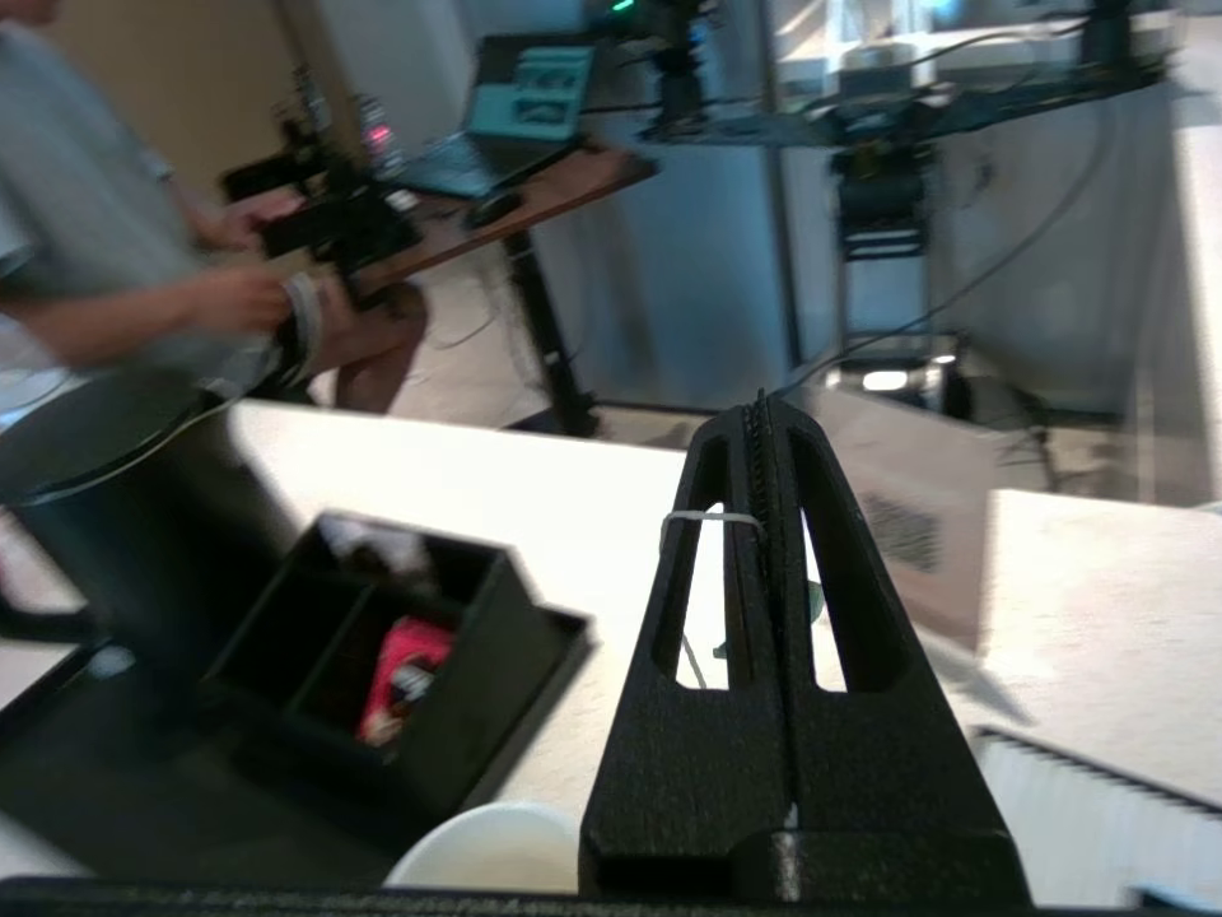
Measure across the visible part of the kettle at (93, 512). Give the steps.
Real size ≈ 19.2 cm
Edges: (35, 410), (194, 686)
Size in pixels = √((194 − 35)² + (686 − 410)²) = 319 px
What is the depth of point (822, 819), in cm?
6.9
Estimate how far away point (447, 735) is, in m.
0.41
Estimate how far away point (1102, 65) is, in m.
1.17
